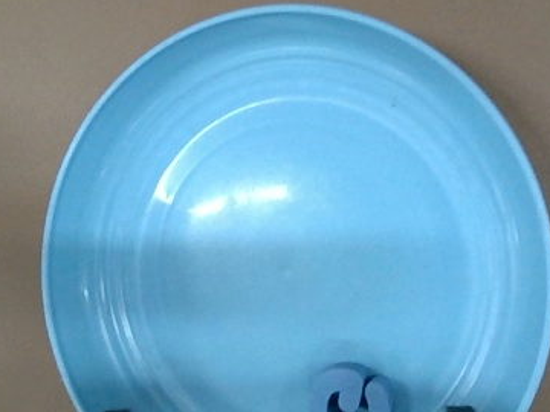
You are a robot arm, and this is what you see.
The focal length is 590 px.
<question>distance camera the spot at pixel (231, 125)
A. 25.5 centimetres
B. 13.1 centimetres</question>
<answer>A. 25.5 centimetres</answer>
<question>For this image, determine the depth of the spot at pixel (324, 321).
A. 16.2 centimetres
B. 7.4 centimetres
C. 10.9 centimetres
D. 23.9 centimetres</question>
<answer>D. 23.9 centimetres</answer>
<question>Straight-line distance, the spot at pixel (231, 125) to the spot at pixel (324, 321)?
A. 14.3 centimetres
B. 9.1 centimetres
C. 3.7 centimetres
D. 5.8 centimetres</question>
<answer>B. 9.1 centimetres</answer>
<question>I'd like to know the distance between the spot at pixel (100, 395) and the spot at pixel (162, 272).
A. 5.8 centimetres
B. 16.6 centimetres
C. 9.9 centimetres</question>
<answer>A. 5.8 centimetres</answer>
